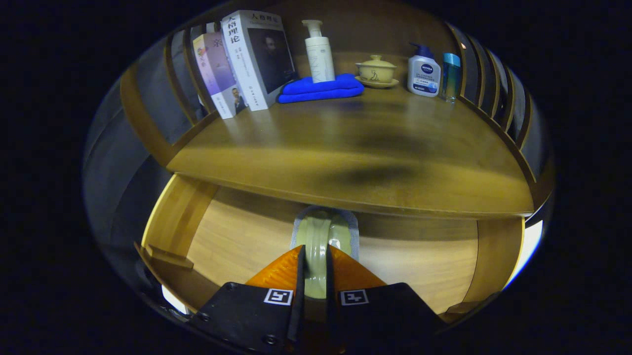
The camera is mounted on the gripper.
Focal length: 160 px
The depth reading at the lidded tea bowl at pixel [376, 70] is 205 mm.
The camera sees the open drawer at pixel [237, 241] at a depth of 218 mm.
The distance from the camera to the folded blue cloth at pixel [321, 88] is 211 mm.
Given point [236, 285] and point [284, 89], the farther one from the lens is point [284, 89].
